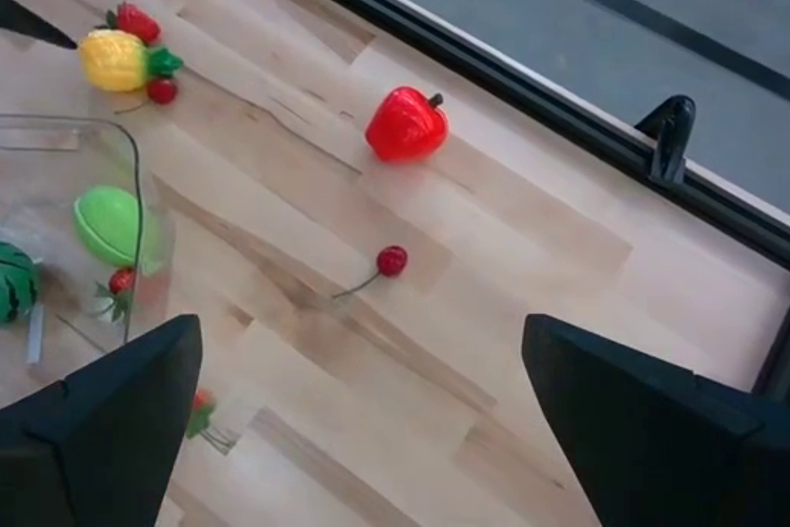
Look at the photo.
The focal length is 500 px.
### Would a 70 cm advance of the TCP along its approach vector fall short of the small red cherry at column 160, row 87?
no

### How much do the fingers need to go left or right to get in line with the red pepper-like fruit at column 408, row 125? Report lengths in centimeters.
4.7 cm right

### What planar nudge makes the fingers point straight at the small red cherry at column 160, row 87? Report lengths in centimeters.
15.4 cm left and 3.8 cm up

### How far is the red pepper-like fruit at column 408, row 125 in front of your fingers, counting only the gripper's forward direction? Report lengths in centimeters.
28.1 cm

